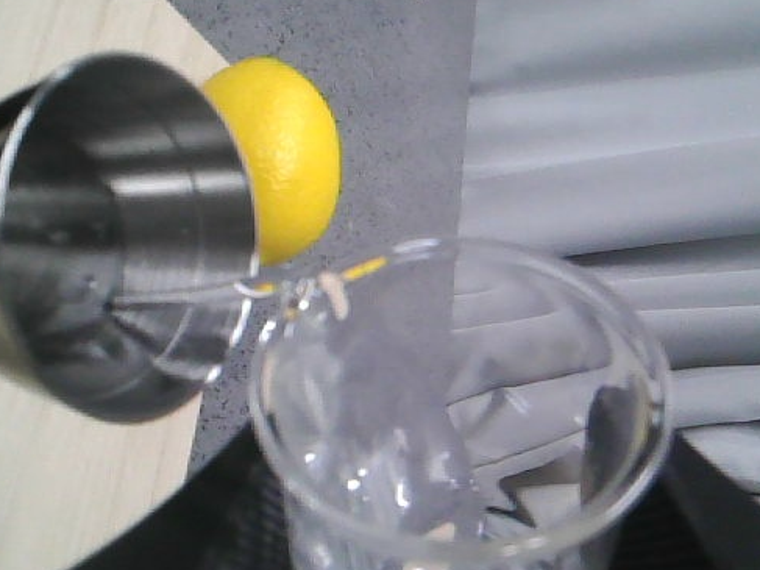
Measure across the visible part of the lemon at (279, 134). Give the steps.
True size ≈ 7.6 cm
Edges: (253, 58), (316, 241)
Size in the image = √((316 − 253)² + (241 − 58)²) = 194 px
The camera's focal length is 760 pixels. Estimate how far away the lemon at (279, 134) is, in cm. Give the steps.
Distance = focal length × true size / size in the image = 760 × 7.6 / 194 = 29.8 cm
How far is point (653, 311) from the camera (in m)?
0.588
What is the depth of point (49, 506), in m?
0.244
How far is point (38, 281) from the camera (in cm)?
9.8
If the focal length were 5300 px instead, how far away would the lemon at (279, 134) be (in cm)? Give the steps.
Distance = focal length × true size / size in the image = 5300 × 7.6 / 194 = 207.6 cm
